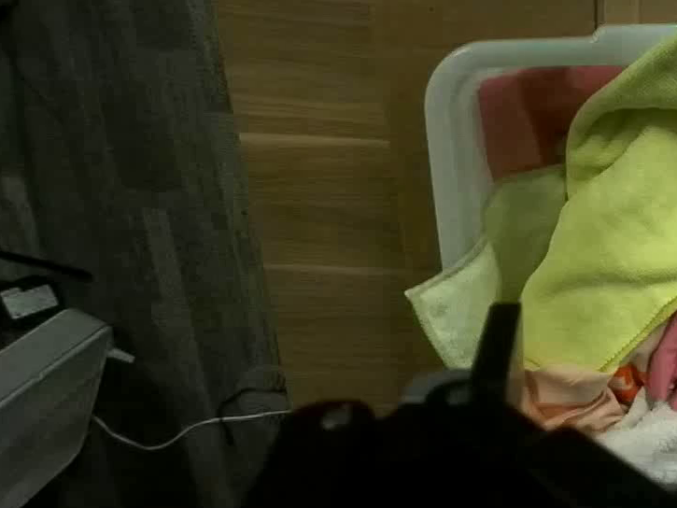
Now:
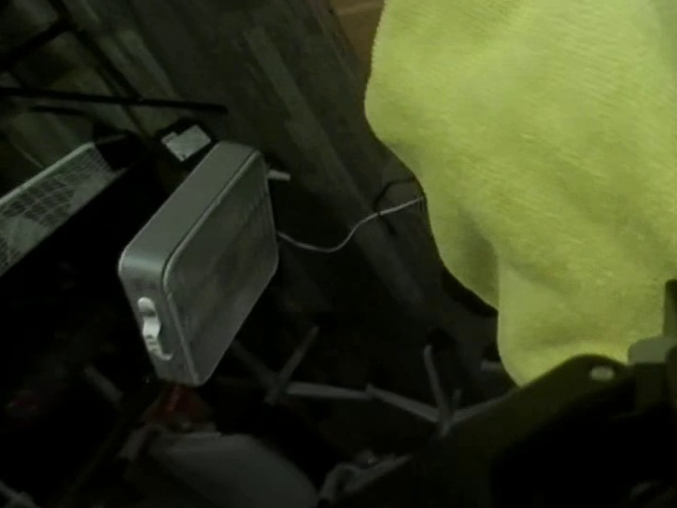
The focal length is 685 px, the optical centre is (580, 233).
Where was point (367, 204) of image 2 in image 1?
[211, 405]
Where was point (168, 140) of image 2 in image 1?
[7, 294]
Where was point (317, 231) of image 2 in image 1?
[141, 423]
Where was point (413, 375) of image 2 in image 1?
out of view
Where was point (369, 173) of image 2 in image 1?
[226, 374]
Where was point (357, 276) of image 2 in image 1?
[169, 482]
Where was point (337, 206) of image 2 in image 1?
[176, 401]
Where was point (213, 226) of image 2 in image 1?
[21, 405]
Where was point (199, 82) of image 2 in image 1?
[71, 244]
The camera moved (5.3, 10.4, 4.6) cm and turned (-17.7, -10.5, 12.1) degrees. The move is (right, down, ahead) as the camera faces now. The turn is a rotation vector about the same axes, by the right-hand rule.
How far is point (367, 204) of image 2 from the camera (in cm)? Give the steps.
Match in image 1: (211, 405)
Lens distortion: small
Without the rotation = (211, 405) rotated by (17.7, 10.5, -12.1) degrees = (388, 239)
Parallax in y = 239 - 204 = 35 px
Pixels from centre = 239 - 233 = 6 px
Depth = (focal length × move down - pixels from centre × move ahead) / parallax = (685 × 10.4 - 6 × 4.6) / 35 = (7124 - 27.6) / 35 = 7096.4 / 35 = 202.8 cm
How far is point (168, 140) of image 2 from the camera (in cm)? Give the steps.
Match in image 1: (7, 294)
Lens distortion: small
Without the rotation = (7, 294) rotated by (17.7, 10.5, -12.1) degrees = (196, 180)
Parallax in y = 180 - 140 = 40 px
Pixels from centre = 180 - 233 = -53 px
Depth = (focal length × move down - pixels from centre × move ahead) / parallax = (685 × 10.4 - (-53) × 4.6) / 40 = (7124 - (-243.8)) / 40 = 7367.8 / 40 = 184.2 cm
